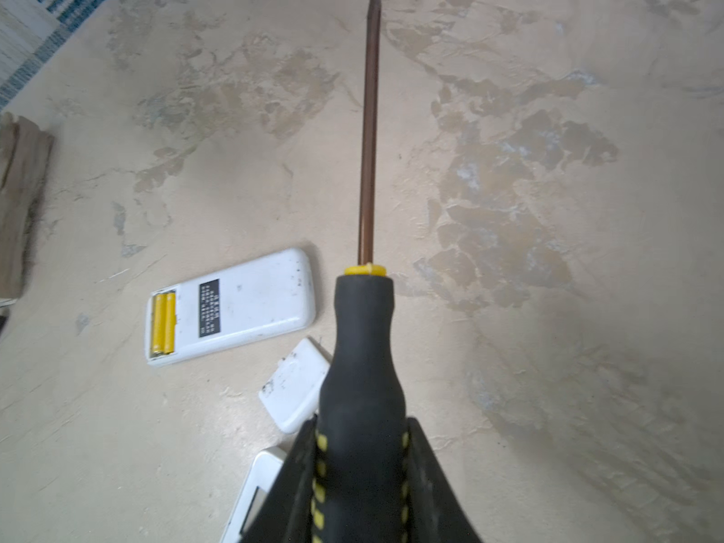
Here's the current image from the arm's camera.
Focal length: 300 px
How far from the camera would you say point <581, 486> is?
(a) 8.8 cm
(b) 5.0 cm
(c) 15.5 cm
c
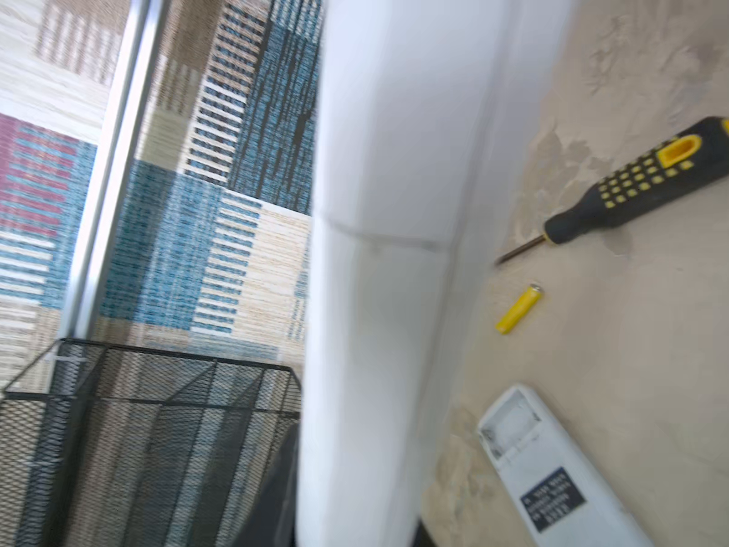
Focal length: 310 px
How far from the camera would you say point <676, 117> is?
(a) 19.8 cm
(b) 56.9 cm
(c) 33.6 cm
a
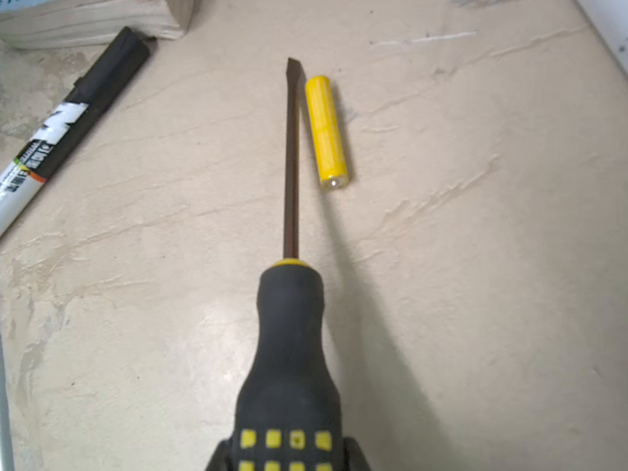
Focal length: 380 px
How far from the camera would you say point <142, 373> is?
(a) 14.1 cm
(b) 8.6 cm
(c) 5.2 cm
a
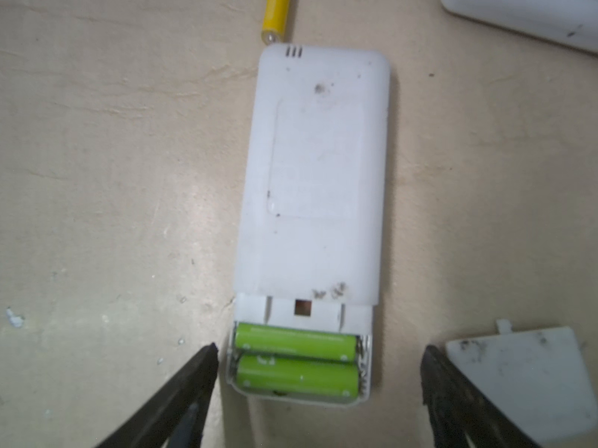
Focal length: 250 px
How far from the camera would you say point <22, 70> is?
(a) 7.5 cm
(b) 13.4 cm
b
